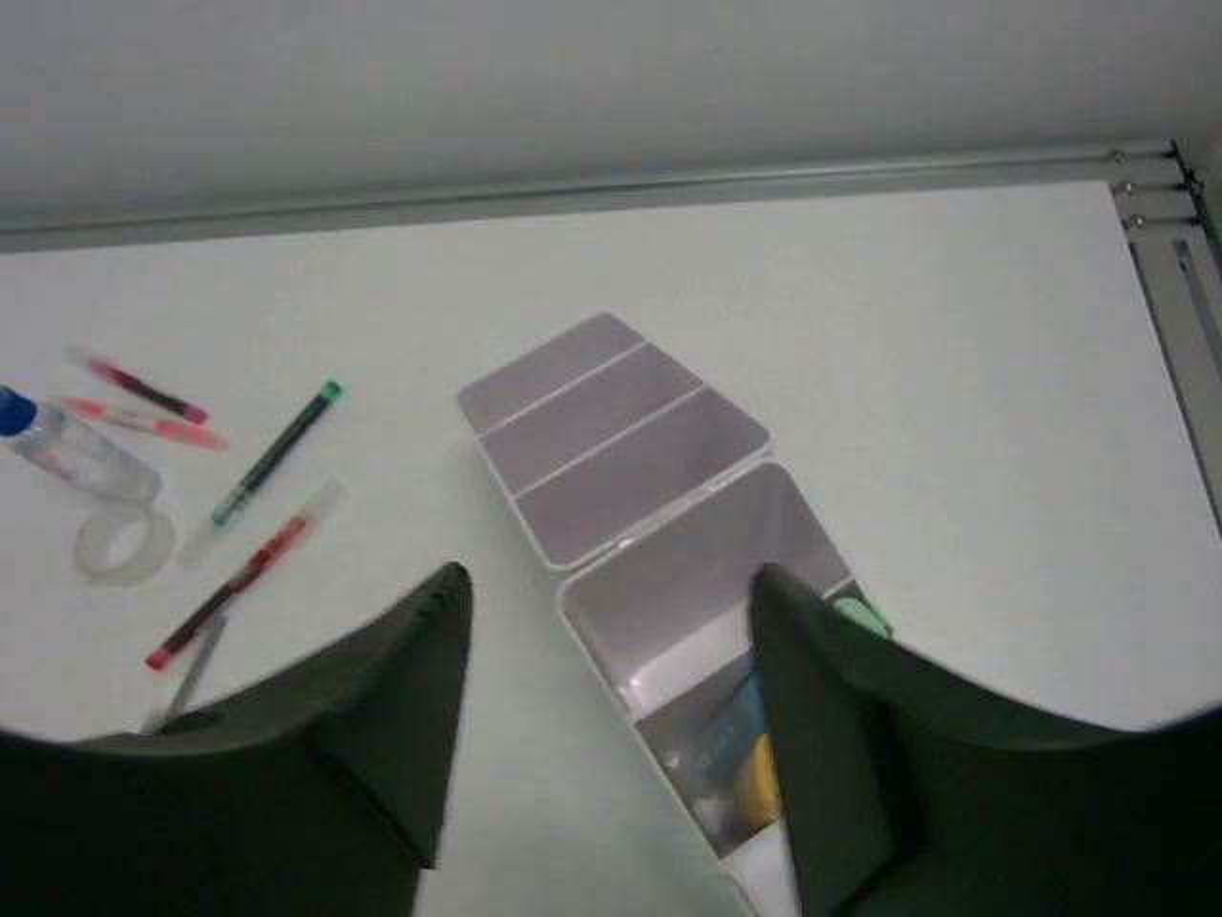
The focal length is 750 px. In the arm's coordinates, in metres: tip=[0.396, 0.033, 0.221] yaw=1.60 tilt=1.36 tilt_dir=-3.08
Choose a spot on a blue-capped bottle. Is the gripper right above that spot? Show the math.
Blue-capped bottle: pixel (48, 438)
Spot straight below the gripper: (679, 717)
Offset right in the image ≈ -0.332 m
Offset up in the image ≈ 0.158 m
Image right, in the arm's axes = (cos(yaw), sin(yaw)) = (cos(1.60), sin(1.60)) = (-0.029, 1.000)
Image up, in the arm's axes = (-sin(yaw), cos(yaw)) = (-1.000, -0.029)
Move = offset right × image right + offset up × image up = -0.332 × (-0.029, 1.000) + 0.158 × (-1.000, -0.029) = (-0.148, -0.337) m
Target = tip + move = (0.396, 0.033) + (-0.148, -0.337) = (0.248, -0.304) m
Distance to move = √((-0.148)² + (-0.337)²) = 0.368 m
Lined up (within 0.02 m)? 0.368 ≥ 0.02, so no
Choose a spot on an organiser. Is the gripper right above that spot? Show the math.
Organiser: pixel (646, 491)
Spot straight below the gripper: (679, 717)
Offset right in the image ≈ -0.011 m
Offset up in the image ≈ 0.099 m
Image right, in the arm's axes = (cos(yaw), sin(yaw)) = (cos(1.60), sin(1.60)) = (-0.029, 1.000)
Image up, in the arm's axes = (-sin(yaw), cos(yaw)) = (-1.000, -0.029)
Move = offset right × image right + offset up × image up = -0.011 × (-0.029, 1.000) + 0.099 × (-1.000, -0.029) = (-0.099, -0.014) m
Target = tip + move = (0.396, 0.033) + (-0.099, -0.014) = (0.297, 0.019) m
Distance to move = √((-0.099)² + (-0.014)²) = 0.100 m
Lined up (within 0.02 m)? 0.100 ≥ 0.02, so no
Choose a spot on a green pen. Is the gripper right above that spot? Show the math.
Green pen: pixel (231, 507)
Spot straight below the gripper: (679, 717)
Offset right in the image ≈ -0.271 m
Offset up in the image ≈ 0.149 m
Image right, in the arm's axes = (cos(yaw), sin(yaw)) = (cos(1.60), sin(1.60)) = (-0.029, 1.000)
Image up, in the arm's axes = (-sin(yaw), cos(yaw)) = (-1.000, -0.029)
Move = offset right × image right + offset up × image up = -0.271 × (-0.029, 1.000) + 0.149 × (-1.000, -0.029) = (-0.141, -0.275) m
Target = tip + move = (0.396, 0.033) + (-0.141, -0.275) = (0.255, -0.242) m
Distance to move = √((-0.141)² + (-0.275)²) = 0.309 m
Lined up (within 0.02 m)? 0.309 ≥ 0.02, so no
